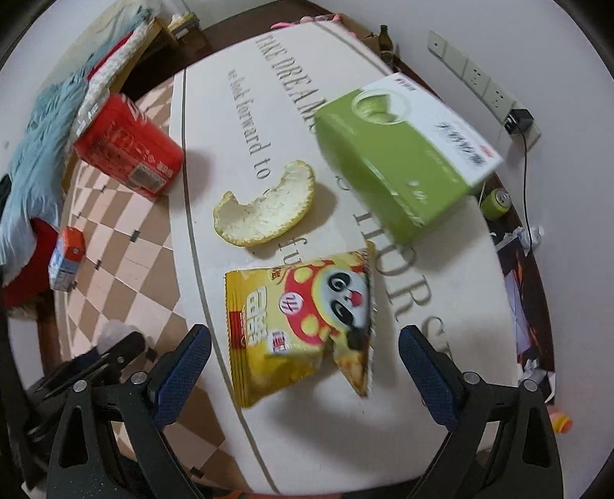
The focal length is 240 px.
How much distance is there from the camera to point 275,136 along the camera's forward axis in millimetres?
191

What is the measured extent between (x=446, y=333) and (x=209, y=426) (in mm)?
185

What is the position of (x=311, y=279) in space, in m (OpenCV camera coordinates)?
(0.002, 0.015, 0.117)

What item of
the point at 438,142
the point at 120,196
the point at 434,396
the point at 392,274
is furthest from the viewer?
the point at 120,196

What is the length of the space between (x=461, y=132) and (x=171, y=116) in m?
0.32

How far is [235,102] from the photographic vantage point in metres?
0.22

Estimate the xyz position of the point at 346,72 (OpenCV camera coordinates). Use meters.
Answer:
(0.041, -0.186, 0.200)

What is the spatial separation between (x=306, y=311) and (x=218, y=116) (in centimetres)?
22.3

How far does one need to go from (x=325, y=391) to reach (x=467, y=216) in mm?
153

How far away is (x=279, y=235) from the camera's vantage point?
6.15 inches

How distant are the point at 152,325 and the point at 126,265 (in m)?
0.07

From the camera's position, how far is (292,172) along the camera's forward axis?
6.05 inches

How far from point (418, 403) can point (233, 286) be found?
0.14 metres

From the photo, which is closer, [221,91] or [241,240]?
[241,240]

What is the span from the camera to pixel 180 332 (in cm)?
16.2

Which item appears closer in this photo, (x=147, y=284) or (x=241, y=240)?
(x=241, y=240)

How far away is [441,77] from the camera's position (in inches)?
20.31

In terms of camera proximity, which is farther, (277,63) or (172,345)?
(277,63)

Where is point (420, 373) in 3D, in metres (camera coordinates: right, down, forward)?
(0.047, 0.050, 0.081)

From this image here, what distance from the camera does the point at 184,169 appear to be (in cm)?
20.6

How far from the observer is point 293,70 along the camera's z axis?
216 mm

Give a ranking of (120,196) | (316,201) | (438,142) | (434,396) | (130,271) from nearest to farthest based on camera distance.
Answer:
1. (434,396)
2. (438,142)
3. (316,201)
4. (130,271)
5. (120,196)

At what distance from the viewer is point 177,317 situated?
166 millimetres
